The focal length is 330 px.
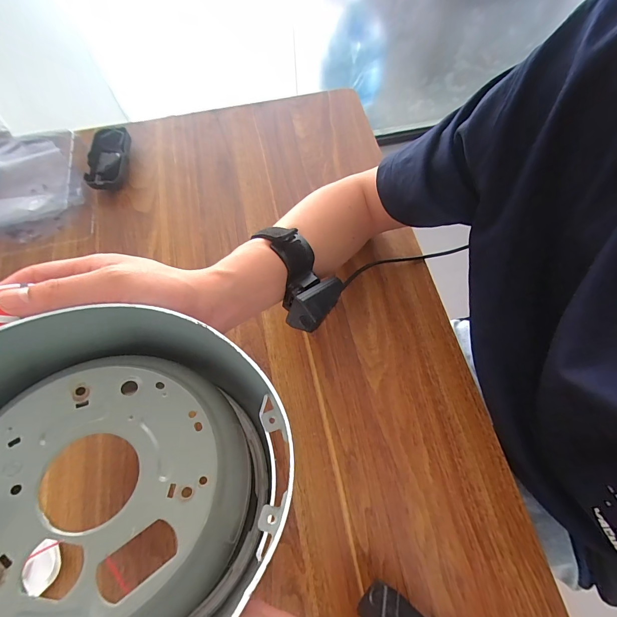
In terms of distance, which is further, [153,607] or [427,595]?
[427,595]

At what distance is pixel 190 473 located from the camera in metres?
0.19

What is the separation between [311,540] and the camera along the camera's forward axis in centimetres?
32.0

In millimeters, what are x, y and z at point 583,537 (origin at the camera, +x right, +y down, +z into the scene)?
(285, 238, 344)

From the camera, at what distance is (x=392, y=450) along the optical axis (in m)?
0.35

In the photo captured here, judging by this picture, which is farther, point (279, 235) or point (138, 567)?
point (279, 235)

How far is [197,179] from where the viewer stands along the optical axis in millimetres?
523

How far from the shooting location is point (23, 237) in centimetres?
47.2

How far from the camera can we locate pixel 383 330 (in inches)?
15.88

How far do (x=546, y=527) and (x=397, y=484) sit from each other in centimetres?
19.1

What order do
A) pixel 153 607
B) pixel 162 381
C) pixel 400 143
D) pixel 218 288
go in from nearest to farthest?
pixel 153 607
pixel 162 381
pixel 218 288
pixel 400 143

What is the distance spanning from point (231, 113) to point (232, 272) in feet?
1.46

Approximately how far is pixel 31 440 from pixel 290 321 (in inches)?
7.81

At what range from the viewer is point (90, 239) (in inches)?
18.63

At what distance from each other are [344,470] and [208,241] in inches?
13.28

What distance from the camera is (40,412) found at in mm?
197

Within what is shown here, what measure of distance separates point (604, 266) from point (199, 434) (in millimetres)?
266

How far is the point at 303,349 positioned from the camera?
0.40m

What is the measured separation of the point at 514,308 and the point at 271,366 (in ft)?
0.84

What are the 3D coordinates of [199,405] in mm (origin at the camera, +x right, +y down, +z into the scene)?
(-70, 63, 214)

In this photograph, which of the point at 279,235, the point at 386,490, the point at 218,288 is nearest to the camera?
the point at 218,288

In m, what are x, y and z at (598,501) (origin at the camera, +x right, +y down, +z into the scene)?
(0.221, 0.147, 0.252)

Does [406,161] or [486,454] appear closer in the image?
[406,161]
